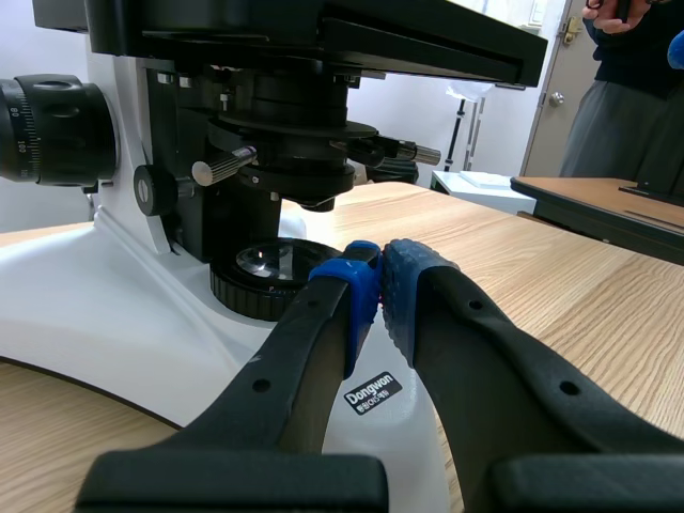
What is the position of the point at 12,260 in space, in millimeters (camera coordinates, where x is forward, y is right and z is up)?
(220, -177, 2)

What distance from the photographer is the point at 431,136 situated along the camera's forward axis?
8.041 feet

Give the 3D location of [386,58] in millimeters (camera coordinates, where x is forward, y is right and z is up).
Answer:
(104, 10, 51)

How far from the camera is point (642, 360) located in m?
0.309

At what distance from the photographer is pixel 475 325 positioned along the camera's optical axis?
0.084 meters

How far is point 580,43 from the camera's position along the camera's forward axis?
2369 mm

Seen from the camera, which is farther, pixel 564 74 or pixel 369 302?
pixel 564 74

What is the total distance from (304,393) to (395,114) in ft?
7.748

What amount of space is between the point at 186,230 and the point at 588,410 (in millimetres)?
188

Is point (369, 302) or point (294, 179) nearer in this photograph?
point (369, 302)

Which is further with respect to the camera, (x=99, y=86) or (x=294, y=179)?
(x=99, y=86)

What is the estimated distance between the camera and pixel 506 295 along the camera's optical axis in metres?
0.384

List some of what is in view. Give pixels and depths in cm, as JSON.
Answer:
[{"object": "lamp lens", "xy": [264, 260], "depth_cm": 18.6}]

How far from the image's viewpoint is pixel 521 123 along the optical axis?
2.671 metres

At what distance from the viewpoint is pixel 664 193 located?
3.310 ft

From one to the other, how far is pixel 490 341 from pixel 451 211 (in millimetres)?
586

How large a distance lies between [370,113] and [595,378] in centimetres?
208.7

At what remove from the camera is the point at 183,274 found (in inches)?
7.55
